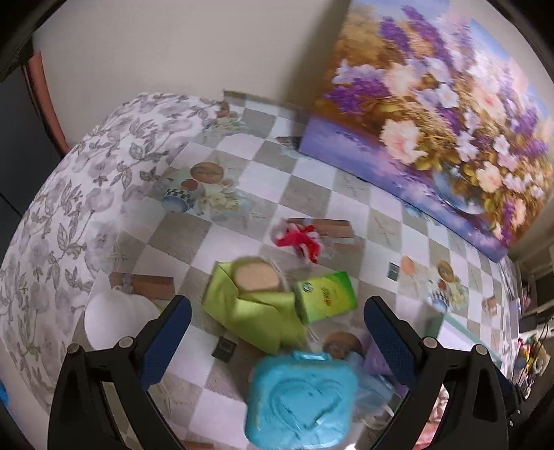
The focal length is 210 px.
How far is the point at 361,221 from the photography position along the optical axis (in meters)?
0.298

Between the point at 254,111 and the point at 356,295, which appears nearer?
the point at 356,295

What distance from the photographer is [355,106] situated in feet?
0.884

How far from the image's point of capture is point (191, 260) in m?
0.231

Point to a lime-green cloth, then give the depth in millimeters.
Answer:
(249,312), 179 millimeters

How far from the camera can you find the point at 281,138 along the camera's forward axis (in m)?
0.363

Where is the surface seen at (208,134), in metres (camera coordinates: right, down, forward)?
(-0.121, -0.163, 0.341)

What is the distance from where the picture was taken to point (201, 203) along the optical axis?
271 mm

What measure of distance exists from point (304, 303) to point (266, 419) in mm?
123

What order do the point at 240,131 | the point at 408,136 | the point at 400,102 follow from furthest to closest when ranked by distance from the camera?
1. the point at 240,131
2. the point at 408,136
3. the point at 400,102

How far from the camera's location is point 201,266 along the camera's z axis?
22.9cm

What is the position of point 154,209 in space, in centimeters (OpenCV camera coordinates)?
(-16.6, -2.3, 25.4)

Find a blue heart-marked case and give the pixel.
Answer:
(301,398)

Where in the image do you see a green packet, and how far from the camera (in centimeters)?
(325, 297), 21.1 centimeters

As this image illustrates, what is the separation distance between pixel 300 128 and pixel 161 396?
450 mm

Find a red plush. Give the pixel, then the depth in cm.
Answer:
(298,238), 24.3 cm

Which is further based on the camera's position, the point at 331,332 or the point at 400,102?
the point at 400,102

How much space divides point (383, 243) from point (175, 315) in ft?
0.941

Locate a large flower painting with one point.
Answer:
[433, 114]

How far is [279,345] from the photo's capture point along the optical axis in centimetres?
18.1

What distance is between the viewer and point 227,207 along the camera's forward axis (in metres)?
0.273

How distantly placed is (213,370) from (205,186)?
0.233 m
